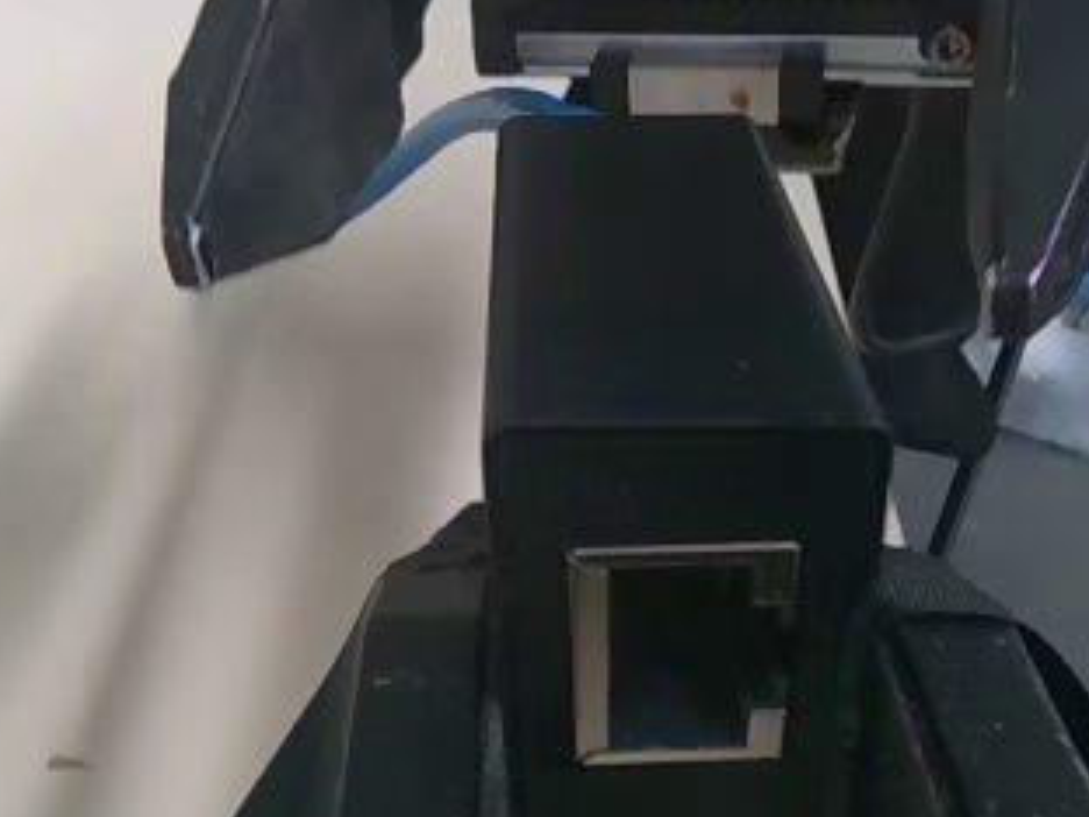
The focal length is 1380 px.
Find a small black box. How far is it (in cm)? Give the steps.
Location: (689, 455)
Endpoints: (497, 635), (853, 635)
Size in pixels = 853 - 497 = 356 px
Actual size ≈ 1.9 cm
Distance = focal length * actual size / size in pixels = 1380 * 1.9 / 356 = 7.4 cm
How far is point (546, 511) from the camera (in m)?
0.073
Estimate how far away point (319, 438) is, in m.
0.281
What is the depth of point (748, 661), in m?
0.075
